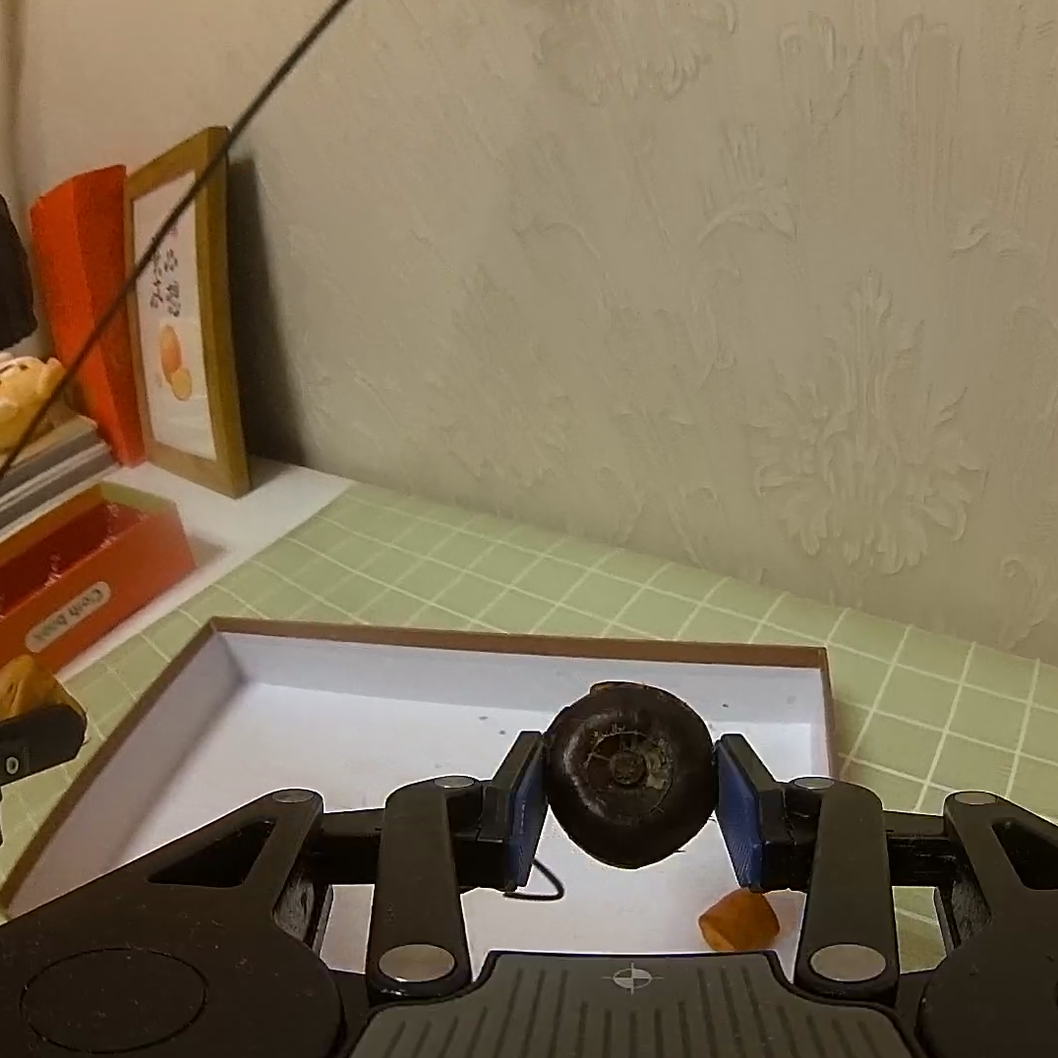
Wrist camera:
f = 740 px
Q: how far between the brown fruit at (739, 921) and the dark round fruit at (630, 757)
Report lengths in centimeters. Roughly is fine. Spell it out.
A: Fourteen centimetres.
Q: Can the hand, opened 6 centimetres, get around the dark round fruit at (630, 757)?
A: Yes.
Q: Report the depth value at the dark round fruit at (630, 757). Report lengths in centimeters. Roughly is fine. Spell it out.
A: Thirteen centimetres.
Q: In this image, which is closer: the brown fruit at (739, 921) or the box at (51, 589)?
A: The brown fruit.
